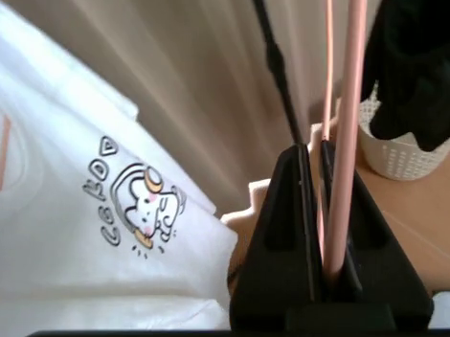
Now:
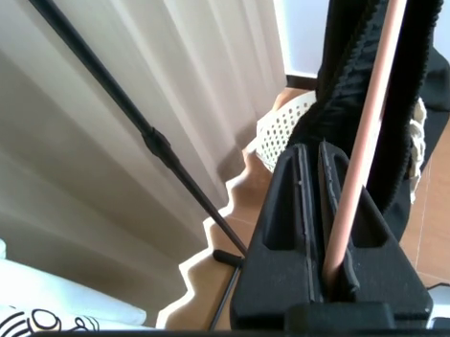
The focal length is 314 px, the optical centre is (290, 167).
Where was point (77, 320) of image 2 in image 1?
[172, 187]
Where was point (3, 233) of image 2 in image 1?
[138, 101]
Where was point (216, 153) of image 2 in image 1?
[312, 95]
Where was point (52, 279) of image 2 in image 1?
[161, 150]
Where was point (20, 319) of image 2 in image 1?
[139, 168]
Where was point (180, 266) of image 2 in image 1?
[250, 184]
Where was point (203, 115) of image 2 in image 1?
[314, 51]
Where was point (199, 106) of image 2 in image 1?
[313, 41]
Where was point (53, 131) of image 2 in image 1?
[191, 27]
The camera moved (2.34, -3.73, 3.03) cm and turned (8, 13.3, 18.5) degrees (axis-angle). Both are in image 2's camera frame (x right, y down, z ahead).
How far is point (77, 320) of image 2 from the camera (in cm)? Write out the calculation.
Match in image 1: (172, 187)
Lens distortion: too large to triangulate
Depth ~ 51.7 cm
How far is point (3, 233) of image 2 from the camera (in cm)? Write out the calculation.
Match in image 1: (138, 101)
Lens distortion: too large to triangulate
Depth ~ 52.8 cm
